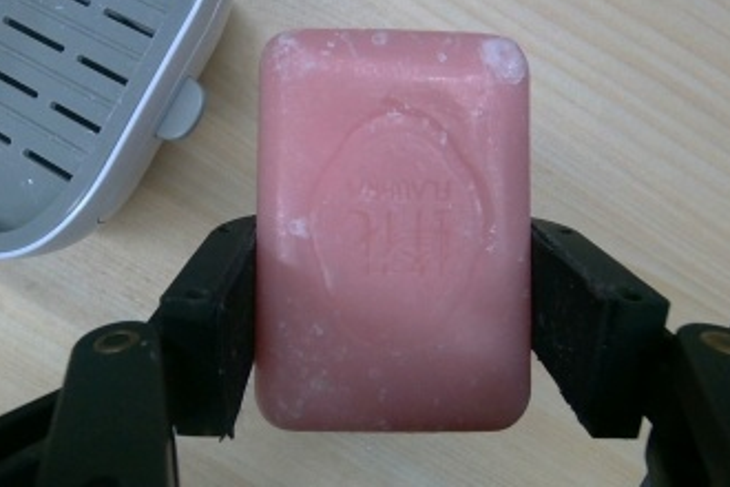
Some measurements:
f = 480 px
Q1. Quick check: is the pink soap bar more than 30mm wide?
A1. yes

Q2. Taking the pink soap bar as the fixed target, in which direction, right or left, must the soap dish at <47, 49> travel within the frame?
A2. right

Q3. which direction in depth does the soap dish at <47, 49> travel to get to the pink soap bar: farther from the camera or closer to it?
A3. closer

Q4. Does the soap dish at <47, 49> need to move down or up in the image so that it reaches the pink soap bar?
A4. down

